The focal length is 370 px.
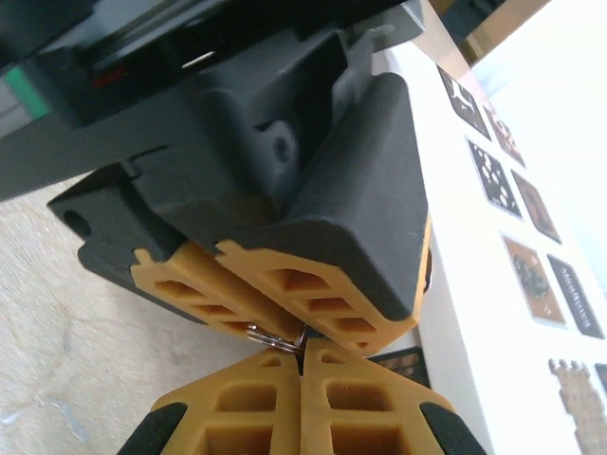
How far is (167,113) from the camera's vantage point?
0.131 feet

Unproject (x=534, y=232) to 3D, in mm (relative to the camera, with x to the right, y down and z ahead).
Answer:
(115, 4, 184)

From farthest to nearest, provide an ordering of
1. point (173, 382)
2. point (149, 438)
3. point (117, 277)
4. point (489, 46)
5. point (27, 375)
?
1. point (489, 46)
2. point (173, 382)
3. point (27, 375)
4. point (117, 277)
5. point (149, 438)

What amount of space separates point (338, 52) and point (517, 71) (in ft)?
2.13

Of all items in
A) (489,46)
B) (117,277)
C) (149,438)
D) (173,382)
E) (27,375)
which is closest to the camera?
(149,438)

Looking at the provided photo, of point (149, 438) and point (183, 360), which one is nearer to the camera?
point (149, 438)

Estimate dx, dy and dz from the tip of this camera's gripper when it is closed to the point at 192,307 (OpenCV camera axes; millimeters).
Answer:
(-25, -15, -10)

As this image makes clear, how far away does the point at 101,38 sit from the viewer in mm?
43

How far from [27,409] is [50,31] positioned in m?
0.13

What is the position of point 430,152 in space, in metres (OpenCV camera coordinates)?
(0.050, -0.028, 0.144)

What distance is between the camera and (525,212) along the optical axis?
188 millimetres

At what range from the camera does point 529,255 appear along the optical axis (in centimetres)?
16.7

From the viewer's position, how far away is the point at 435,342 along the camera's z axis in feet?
0.38

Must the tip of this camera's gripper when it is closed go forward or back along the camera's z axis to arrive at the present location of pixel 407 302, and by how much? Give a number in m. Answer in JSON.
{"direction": "back", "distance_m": 0.028}

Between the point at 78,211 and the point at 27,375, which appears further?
the point at 27,375

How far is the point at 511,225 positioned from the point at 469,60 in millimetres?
607

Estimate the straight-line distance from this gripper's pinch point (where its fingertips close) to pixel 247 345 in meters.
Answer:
0.09

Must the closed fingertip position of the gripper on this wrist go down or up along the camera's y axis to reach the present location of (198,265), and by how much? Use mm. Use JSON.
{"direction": "up", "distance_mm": 26}

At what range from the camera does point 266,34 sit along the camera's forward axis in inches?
2.05

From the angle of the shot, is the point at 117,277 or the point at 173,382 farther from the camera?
the point at 173,382

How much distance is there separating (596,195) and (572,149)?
2.93 inches

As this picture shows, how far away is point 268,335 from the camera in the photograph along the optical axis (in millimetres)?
92

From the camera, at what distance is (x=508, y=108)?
0.60 m

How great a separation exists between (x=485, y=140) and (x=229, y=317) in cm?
17.0

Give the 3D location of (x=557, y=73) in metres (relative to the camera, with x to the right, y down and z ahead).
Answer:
(0.377, -0.223, 0.545)

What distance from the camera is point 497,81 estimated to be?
61.0 cm

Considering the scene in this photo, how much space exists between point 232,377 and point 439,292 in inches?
2.80
